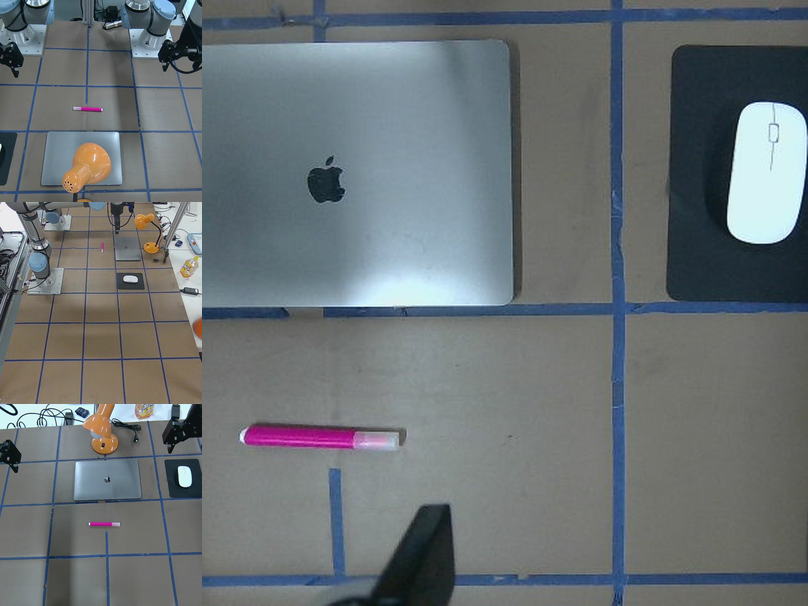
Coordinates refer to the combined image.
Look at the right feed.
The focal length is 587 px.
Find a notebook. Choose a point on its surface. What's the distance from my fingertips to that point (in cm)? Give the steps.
Where the fingertips would meet: pixel (626, 514), depth ≈ 16.0 cm
Notebook: pixel (341, 76), depth ≈ 47.7 cm
Forward = object depth - fingertip depth = 47.7 - 16.0 = 31.7 cm
Right of the fingertips ≈ -20.9 cm
Down from the fingertips ≈ -24.2 cm
Straight-line distance = sqrt(forward^2 + right^2 + down^2) = sqrt(31.7^2 + (-20.9)^2 + (-24.2)^2) = 45.0 cm
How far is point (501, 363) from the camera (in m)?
0.505
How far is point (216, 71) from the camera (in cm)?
47.6
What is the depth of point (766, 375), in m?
0.505
